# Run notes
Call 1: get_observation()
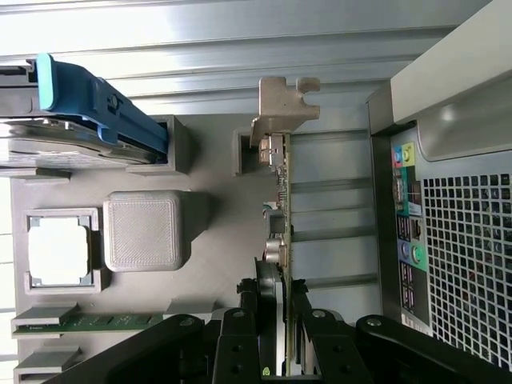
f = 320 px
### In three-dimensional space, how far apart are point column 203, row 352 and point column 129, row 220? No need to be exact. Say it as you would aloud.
fifty-one millimetres

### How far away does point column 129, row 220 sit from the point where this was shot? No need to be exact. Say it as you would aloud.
one hundred ten millimetres

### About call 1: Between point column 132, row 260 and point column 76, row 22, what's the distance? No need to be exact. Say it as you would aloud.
two hundred forty millimetres

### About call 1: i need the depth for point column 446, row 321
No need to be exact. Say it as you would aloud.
one hundred eighty-six millimetres

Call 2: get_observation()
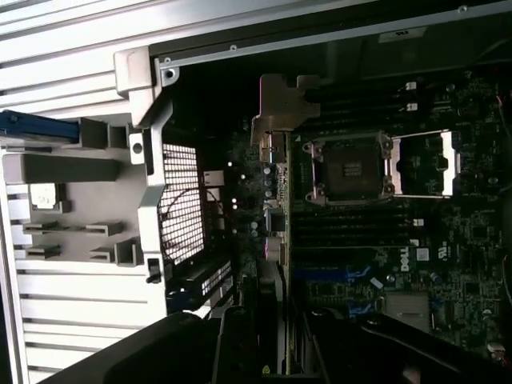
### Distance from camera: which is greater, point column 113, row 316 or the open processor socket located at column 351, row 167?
point column 113, row 316

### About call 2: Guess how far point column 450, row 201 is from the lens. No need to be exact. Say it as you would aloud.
three hundred twenty-one millimetres

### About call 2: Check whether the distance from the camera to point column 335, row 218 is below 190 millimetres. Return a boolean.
false

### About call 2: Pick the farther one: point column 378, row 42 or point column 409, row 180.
point column 409, row 180

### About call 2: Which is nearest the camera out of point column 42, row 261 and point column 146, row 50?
point column 146, row 50

